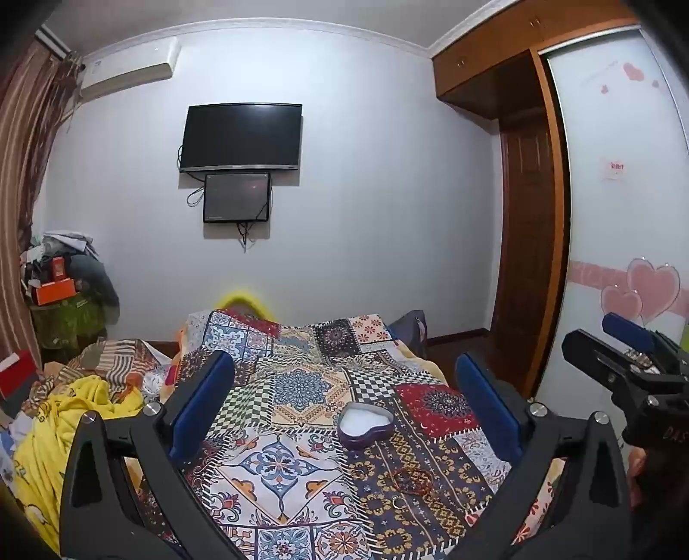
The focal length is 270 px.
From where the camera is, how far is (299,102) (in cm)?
143.2

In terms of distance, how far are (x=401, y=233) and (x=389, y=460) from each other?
63.86 inches

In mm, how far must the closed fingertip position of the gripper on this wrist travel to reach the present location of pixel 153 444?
99

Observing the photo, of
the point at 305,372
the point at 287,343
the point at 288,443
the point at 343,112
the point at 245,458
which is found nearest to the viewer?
the point at 245,458

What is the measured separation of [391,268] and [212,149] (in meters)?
1.414

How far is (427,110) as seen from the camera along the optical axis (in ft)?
5.568

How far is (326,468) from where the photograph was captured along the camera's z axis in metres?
0.314

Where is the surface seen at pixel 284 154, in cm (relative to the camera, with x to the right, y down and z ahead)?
(-36.1, -73.3, 141.8)

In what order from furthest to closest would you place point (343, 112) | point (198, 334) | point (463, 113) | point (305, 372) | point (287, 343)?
1. point (463, 113)
2. point (343, 112)
3. point (287, 343)
4. point (198, 334)
5. point (305, 372)

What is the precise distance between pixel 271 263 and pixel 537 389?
1.727 m

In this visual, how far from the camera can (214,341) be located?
2.313 feet

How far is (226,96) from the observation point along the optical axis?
1281 mm

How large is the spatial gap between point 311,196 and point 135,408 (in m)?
1.447

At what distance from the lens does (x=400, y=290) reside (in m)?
1.892

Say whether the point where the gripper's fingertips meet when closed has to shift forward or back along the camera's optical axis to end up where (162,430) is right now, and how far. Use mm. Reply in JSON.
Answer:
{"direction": "back", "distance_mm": 72}

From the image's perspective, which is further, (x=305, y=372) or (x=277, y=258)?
(x=277, y=258)

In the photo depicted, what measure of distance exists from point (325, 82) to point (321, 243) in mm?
1134

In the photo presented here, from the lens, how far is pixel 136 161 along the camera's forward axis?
3.861 ft

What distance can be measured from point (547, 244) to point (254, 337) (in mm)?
1997

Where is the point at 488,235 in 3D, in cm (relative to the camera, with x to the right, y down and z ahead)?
(126.8, -37.3, 208.1)

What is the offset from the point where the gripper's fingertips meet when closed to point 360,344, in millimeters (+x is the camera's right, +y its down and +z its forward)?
(54, 201, 794)

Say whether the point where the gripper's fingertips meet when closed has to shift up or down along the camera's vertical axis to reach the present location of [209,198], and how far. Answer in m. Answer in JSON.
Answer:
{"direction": "up", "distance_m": 0.491}

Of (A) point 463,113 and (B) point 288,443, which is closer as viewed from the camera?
(B) point 288,443

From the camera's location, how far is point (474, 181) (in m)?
1.934

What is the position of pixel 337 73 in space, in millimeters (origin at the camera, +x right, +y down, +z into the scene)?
(-57, -1430, 1453)

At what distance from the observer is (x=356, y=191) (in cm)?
165.9
